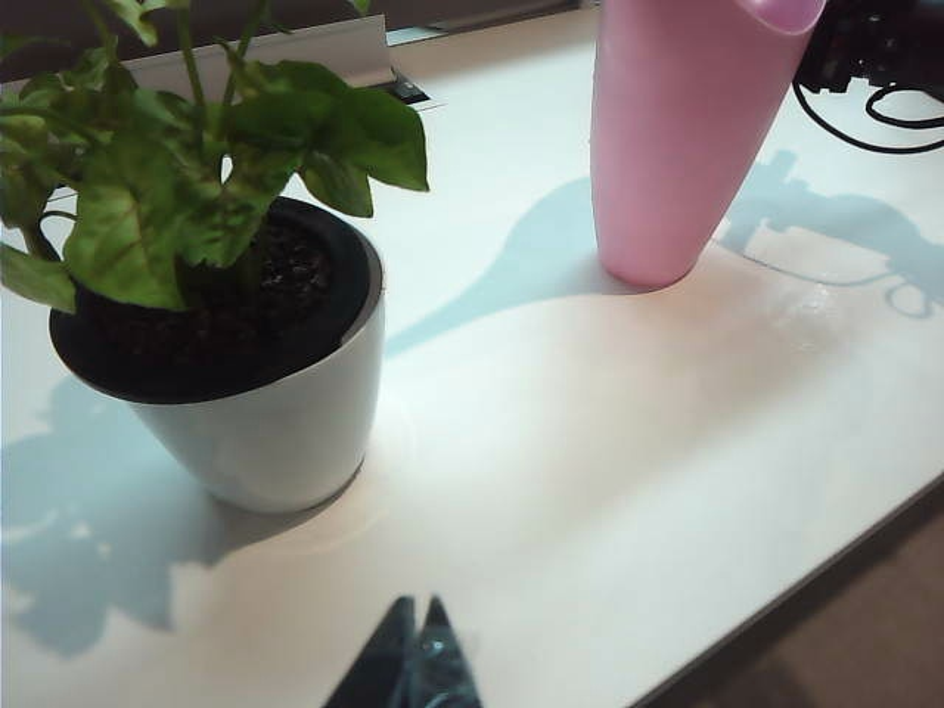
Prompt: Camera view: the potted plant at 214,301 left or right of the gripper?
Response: left

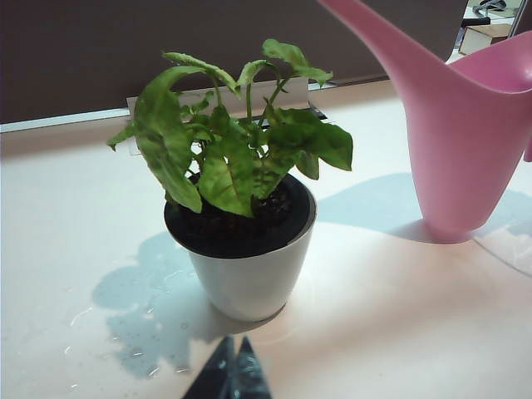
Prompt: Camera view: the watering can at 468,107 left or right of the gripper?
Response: right

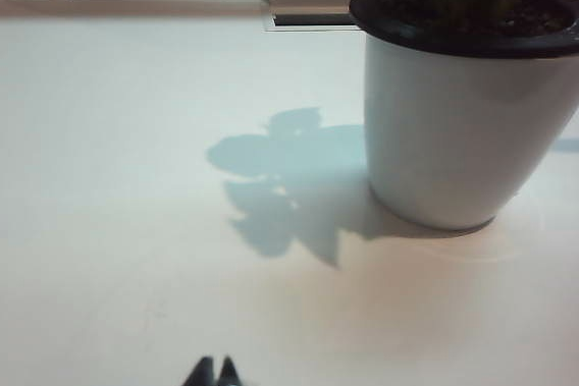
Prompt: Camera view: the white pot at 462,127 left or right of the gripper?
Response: right

